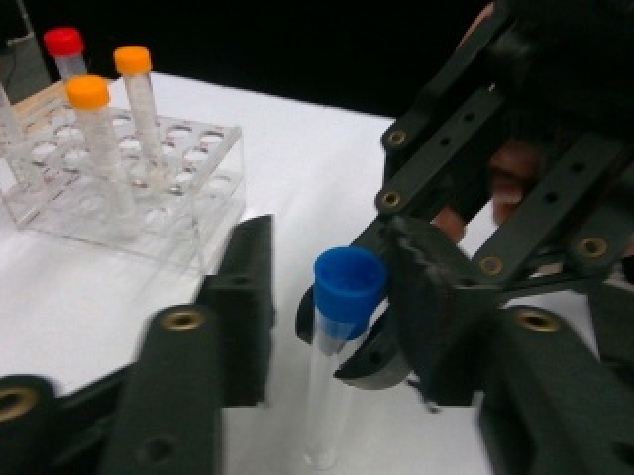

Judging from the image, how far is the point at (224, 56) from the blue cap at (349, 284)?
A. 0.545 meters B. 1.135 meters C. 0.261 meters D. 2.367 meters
B
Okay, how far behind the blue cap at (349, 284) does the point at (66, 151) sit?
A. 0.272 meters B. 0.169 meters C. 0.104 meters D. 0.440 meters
B
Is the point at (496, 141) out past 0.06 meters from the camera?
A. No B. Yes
B
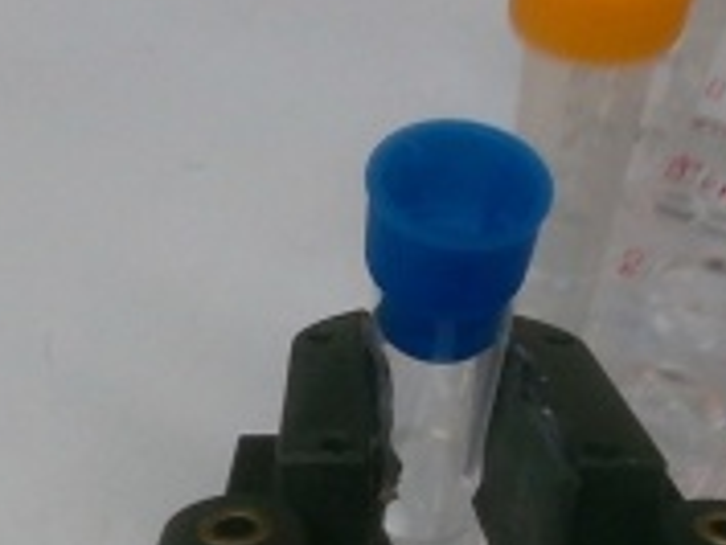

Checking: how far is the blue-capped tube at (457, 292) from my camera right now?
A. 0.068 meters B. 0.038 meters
A
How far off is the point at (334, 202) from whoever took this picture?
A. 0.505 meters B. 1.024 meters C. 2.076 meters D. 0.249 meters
D
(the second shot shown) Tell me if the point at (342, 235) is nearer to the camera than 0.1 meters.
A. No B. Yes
A
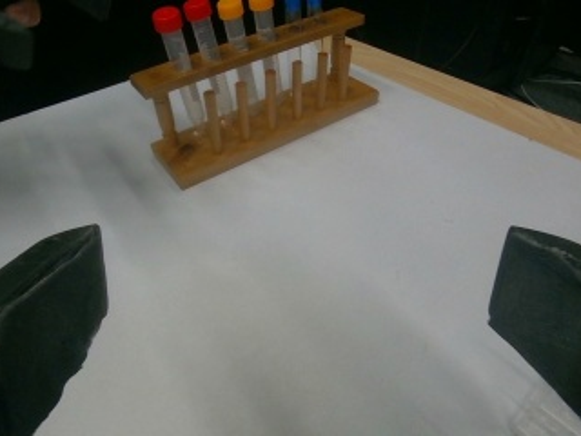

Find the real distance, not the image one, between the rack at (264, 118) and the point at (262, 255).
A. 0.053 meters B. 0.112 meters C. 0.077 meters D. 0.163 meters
D
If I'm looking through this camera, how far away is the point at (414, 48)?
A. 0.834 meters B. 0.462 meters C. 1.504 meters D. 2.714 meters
C
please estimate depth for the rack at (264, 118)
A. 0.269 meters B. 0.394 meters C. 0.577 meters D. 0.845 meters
B
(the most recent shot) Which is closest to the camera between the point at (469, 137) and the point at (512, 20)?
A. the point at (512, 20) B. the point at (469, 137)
B
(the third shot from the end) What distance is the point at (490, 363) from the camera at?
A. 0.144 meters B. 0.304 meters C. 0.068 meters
C
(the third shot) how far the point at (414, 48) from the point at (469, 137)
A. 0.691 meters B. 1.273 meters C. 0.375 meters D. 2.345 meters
B
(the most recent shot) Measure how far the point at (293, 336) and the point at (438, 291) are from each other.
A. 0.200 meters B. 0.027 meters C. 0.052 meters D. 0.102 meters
D
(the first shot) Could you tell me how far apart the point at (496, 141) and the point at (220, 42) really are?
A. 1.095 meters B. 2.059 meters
A
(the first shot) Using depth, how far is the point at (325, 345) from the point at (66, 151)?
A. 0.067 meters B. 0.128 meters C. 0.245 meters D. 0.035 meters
C
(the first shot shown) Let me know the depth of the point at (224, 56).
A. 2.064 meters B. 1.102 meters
B
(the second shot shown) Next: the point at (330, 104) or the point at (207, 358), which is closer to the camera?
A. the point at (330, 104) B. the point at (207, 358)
B
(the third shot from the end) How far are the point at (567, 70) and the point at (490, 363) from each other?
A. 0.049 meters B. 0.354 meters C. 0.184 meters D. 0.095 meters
D
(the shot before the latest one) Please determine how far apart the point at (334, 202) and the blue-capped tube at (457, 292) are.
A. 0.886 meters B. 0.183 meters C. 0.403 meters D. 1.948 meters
B
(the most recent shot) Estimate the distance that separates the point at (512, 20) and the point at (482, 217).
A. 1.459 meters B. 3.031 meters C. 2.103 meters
A
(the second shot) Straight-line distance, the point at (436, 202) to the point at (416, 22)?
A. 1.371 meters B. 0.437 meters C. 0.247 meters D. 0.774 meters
C
